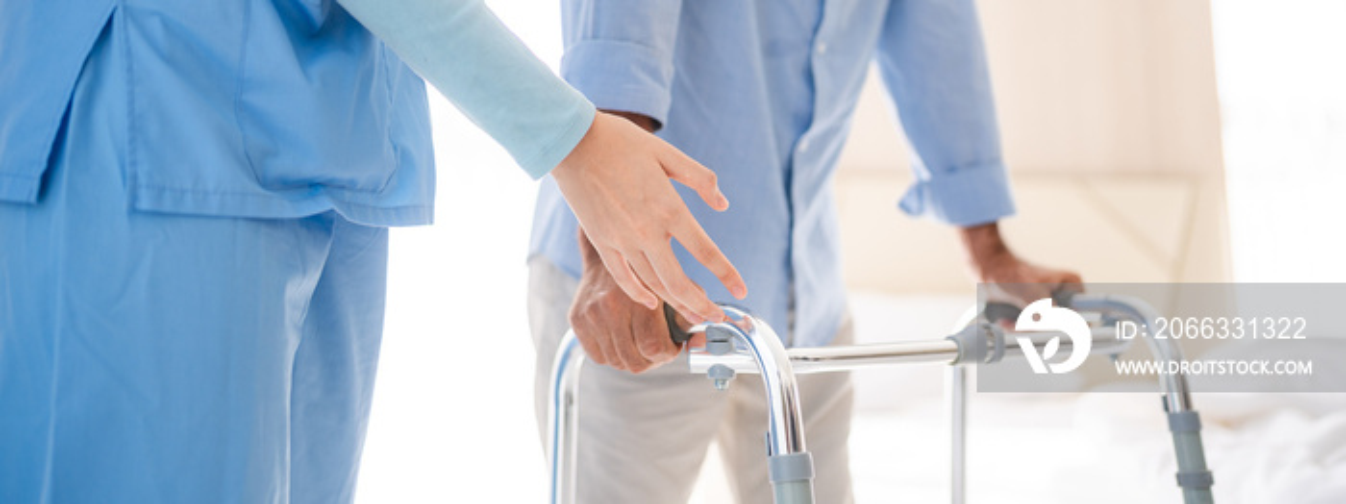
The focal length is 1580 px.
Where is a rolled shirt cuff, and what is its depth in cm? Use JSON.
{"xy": [622, 75], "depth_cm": 156.3}
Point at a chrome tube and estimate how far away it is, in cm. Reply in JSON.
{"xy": [885, 354], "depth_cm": 157.2}
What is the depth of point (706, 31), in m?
1.70
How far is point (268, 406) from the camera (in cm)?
113.4
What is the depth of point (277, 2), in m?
1.16
